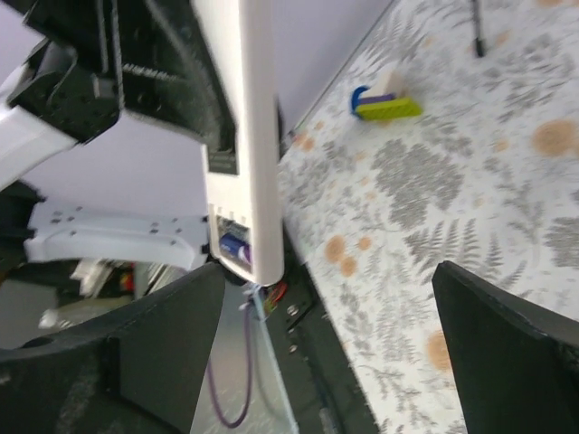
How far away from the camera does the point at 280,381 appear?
1.837ft

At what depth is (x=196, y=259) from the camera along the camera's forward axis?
518mm

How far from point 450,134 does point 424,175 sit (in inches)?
2.29

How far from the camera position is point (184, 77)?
6.96 inches

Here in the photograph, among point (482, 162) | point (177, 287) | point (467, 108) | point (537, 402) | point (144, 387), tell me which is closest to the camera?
point (537, 402)

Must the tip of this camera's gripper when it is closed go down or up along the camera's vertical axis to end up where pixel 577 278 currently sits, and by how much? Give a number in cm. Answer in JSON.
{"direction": "down", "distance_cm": 3.3}

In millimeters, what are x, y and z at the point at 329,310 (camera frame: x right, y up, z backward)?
(55, -127, -526)

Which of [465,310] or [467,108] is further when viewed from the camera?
[467,108]

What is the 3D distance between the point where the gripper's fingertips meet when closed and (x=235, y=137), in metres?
0.07

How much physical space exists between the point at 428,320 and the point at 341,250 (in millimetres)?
169

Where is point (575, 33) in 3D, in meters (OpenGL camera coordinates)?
(0.292, 0.189, -0.370)

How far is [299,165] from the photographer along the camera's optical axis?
2.264 feet

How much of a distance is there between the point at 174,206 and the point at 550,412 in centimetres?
87.1

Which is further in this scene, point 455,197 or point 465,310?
point 455,197

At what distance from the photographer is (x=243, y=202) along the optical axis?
17.1cm

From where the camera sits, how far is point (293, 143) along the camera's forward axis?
0.73m

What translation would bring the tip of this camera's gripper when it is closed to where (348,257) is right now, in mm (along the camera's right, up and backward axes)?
(66, -35, -379)

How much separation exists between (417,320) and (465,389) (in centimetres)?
32.5

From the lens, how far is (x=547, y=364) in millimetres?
66

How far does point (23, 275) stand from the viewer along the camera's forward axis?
5.058 ft

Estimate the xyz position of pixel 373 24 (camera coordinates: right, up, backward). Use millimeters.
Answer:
(147, 337, -674)

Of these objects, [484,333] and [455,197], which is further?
[455,197]

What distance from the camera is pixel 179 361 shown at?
0.11 m

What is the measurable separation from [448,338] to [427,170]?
0.37 meters

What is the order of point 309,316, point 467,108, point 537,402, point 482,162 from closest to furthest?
point 537,402
point 482,162
point 467,108
point 309,316

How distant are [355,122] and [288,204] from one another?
17.9 cm

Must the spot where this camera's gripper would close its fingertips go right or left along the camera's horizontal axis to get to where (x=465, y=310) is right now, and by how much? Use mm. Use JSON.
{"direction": "right", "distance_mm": 36}
